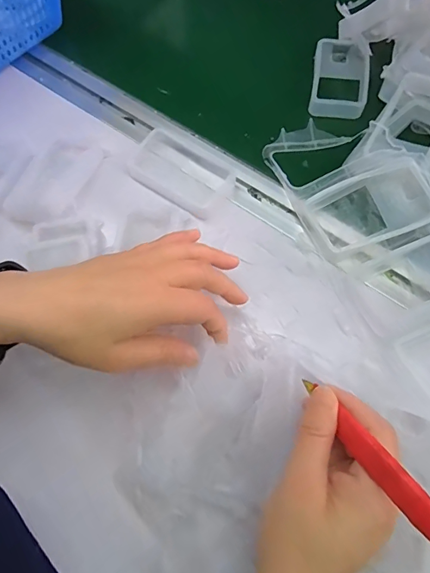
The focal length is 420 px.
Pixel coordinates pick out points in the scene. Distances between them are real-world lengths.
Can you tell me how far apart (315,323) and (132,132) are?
258 mm

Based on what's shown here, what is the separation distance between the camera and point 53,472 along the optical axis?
1.009ft

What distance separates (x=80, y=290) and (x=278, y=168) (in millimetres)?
234

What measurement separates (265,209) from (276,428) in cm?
18.8

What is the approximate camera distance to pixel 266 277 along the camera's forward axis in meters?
0.352

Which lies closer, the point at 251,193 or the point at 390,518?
the point at 390,518

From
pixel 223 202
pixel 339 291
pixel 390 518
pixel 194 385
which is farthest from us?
pixel 223 202

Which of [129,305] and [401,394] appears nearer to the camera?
[129,305]

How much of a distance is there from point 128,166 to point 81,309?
7.48 inches

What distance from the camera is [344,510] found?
0.752 ft

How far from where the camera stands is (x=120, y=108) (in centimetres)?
43.5

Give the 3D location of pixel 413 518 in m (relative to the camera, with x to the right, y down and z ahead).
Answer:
(0.089, 0.103, 0.202)

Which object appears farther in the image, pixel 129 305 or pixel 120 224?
pixel 120 224

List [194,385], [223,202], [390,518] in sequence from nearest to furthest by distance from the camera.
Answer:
1. [390,518]
2. [194,385]
3. [223,202]

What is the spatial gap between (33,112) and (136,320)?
0.293 meters

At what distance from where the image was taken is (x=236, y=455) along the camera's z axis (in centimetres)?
28.8

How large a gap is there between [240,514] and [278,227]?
0.718 feet

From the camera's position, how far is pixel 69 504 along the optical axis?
0.301 metres

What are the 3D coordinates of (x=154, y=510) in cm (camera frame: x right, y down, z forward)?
(-4.1, 14.8, 29.5)

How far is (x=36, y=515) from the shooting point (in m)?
0.299

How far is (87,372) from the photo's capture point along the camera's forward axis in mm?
324

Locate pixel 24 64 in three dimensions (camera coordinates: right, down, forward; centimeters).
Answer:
(-21.9, -25.5, 45.7)

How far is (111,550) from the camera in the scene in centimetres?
29.1
